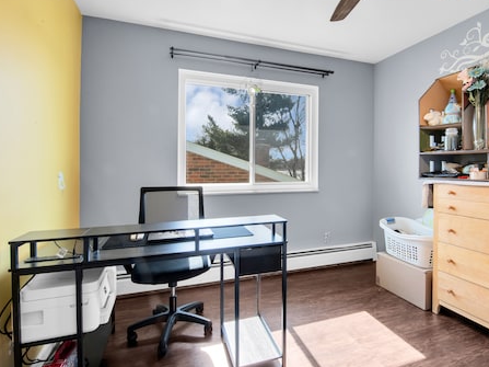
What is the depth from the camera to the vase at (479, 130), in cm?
226.4
